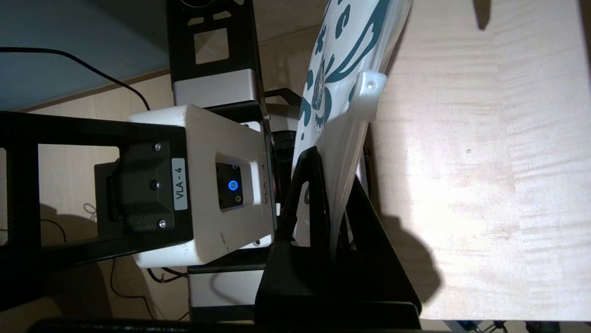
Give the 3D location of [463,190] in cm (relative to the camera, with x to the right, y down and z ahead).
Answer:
(17.7, 2.7, 31.4)

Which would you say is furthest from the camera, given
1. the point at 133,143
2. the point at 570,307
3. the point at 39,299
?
the point at 39,299

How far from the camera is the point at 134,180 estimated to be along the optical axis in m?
0.23

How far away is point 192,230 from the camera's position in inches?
9.35

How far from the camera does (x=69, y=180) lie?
58.46 inches

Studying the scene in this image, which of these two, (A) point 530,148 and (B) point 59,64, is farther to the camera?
(B) point 59,64

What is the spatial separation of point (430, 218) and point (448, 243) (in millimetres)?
31

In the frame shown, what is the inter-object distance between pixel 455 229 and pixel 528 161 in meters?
0.10

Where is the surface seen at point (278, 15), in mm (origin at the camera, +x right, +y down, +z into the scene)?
(-75, -621, 1242)

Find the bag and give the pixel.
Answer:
[341,70]

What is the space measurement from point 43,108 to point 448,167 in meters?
1.95

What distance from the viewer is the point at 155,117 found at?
0.822ft

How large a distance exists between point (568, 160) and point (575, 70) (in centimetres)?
9.1

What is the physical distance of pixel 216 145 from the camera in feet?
0.99

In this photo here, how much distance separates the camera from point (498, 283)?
0.985 ft

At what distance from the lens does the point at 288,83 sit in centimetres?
120.1

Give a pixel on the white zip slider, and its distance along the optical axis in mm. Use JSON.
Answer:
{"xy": [369, 93], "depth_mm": 74}

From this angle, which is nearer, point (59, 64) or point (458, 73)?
point (458, 73)

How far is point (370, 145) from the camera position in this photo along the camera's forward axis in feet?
1.12
